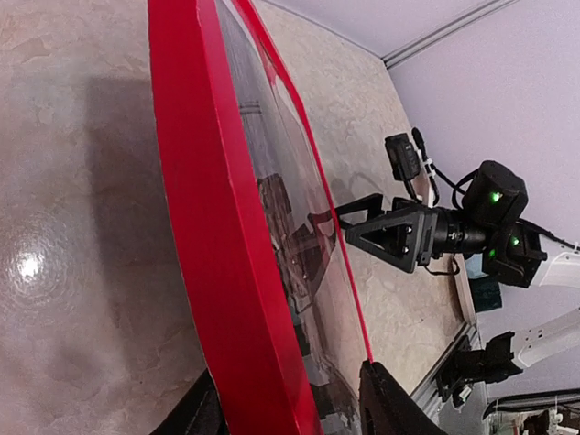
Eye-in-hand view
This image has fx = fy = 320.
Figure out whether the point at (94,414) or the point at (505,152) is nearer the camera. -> the point at (94,414)
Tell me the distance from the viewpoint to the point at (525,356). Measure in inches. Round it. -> 17 inches
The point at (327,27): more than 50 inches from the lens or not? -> no
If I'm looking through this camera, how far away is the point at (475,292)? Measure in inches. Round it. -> 26 inches
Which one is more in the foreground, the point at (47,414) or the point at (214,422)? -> the point at (214,422)
